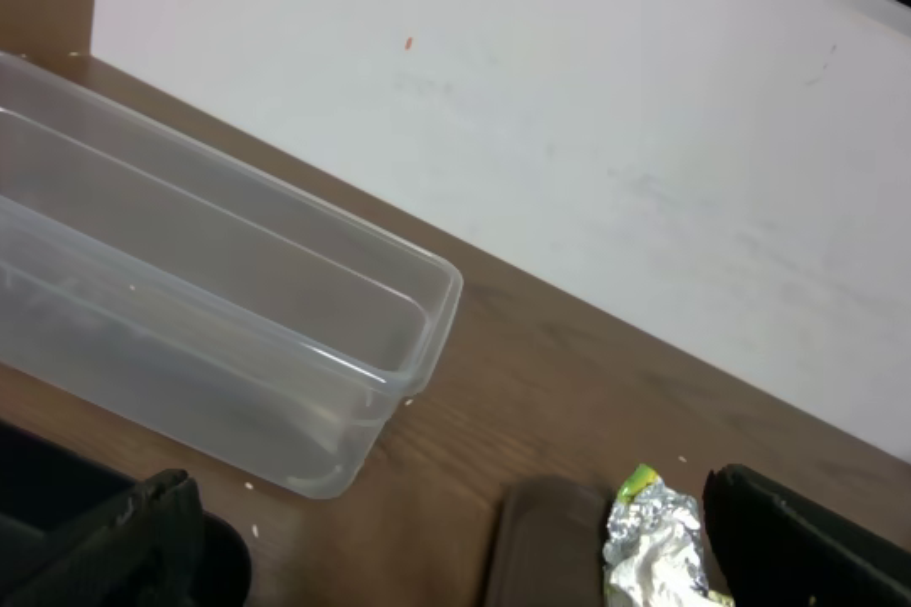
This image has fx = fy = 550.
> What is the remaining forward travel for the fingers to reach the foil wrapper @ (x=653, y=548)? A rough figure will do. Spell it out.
Thirteen centimetres.
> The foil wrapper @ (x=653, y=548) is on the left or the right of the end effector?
Right.
